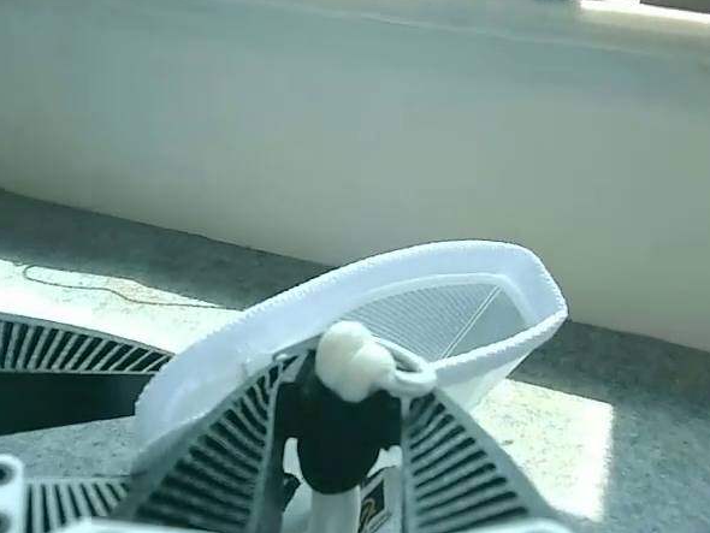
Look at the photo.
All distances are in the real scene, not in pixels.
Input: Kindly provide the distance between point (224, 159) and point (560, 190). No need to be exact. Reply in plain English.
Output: The Euclidean distance from point (224, 159) to point (560, 190) measures 13 in.
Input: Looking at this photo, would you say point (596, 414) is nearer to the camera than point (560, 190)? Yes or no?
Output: Yes.
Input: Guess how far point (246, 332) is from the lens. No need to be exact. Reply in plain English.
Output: Seen from the camera, point (246, 332) lies at a depth of 5 in.
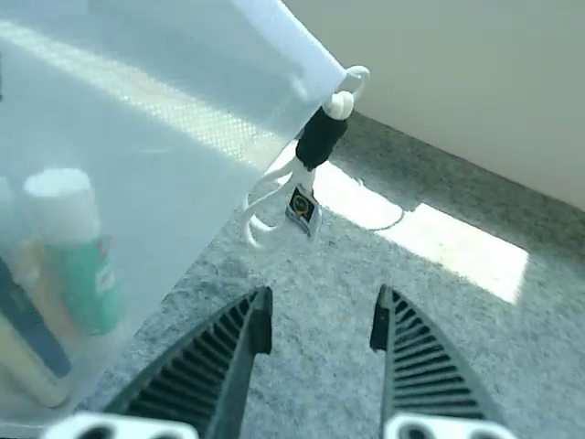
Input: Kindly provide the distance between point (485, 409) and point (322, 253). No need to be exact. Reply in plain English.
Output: The Euclidean distance from point (485, 409) to point (322, 253) measures 9 in.
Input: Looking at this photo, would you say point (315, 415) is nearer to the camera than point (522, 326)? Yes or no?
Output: Yes.
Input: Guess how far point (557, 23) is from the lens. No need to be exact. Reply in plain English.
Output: Seen from the camera, point (557, 23) lies at a depth of 14 in.
